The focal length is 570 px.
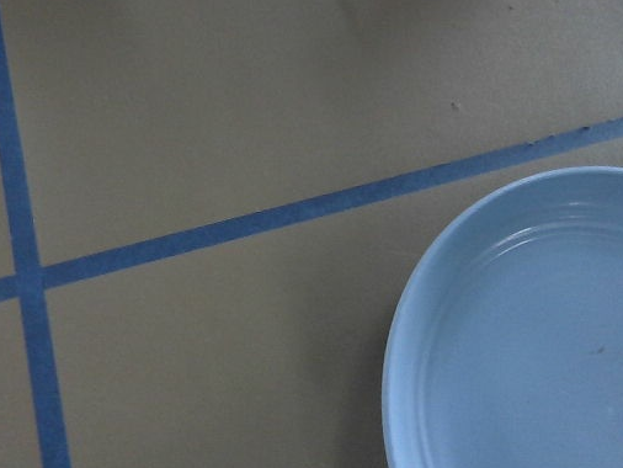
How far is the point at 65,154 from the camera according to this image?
0.252 m

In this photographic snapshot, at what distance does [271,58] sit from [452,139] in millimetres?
96

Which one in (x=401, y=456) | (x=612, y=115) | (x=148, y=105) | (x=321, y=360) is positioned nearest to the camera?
(x=401, y=456)

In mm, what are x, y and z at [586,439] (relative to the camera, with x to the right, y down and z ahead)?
(111, 83, 234)

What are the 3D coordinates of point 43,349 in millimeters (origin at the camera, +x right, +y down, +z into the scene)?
(-106, 45, 226)

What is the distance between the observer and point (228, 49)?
0.277 meters

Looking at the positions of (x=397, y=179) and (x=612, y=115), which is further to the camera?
(x=612, y=115)

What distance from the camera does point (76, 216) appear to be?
244 millimetres

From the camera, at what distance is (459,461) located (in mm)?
225

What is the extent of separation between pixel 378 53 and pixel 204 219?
12.2cm

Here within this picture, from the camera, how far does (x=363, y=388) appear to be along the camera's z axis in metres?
0.234

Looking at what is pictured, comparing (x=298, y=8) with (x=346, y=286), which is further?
(x=298, y=8)

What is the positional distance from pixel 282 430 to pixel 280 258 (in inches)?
2.75

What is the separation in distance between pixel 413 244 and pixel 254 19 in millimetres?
138

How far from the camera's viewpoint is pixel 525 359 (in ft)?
0.790

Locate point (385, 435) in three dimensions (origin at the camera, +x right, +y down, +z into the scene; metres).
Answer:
(0.027, 0.072, 0.208)

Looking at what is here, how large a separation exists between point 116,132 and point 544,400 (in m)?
0.218

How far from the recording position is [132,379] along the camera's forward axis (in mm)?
226

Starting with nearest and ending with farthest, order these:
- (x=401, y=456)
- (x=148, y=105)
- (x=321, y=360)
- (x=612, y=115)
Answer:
(x=401, y=456) < (x=321, y=360) < (x=148, y=105) < (x=612, y=115)

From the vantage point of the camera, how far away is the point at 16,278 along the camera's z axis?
23.3 cm

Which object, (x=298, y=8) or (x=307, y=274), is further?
(x=298, y=8)

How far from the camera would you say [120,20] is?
0.276 m

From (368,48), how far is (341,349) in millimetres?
149
